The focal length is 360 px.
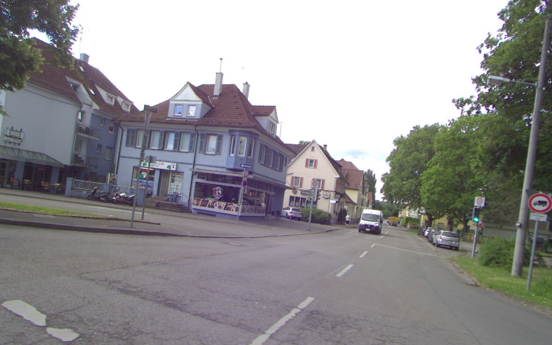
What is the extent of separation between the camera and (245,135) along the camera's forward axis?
29.0 m

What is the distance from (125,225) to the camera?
43.1 feet

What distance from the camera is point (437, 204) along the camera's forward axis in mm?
53727

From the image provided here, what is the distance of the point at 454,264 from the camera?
1903 centimetres

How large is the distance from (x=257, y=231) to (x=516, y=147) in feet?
46.8

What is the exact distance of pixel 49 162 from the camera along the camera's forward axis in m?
31.7

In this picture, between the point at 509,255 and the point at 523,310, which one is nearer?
the point at 523,310

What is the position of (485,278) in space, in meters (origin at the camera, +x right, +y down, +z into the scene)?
(8.08, 3.93, 14.15)

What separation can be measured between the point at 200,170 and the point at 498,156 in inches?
822

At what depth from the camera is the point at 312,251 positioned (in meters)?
14.5

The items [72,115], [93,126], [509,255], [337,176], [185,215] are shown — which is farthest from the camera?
[337,176]

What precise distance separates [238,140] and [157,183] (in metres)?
8.61

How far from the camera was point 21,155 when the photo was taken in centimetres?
2968

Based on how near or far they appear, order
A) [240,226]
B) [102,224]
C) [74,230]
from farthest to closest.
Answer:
[240,226] → [102,224] → [74,230]

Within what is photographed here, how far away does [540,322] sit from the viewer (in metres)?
7.85

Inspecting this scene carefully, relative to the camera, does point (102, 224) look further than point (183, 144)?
No

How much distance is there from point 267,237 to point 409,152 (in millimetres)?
70378

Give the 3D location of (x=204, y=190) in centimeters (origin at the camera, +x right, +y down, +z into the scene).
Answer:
(-652, 154, 3258)

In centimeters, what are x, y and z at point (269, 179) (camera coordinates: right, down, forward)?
(-68, 62, 3403)

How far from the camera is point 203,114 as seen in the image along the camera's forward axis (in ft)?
103

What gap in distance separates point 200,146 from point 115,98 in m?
16.4

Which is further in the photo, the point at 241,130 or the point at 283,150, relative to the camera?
the point at 283,150

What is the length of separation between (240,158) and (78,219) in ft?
56.4
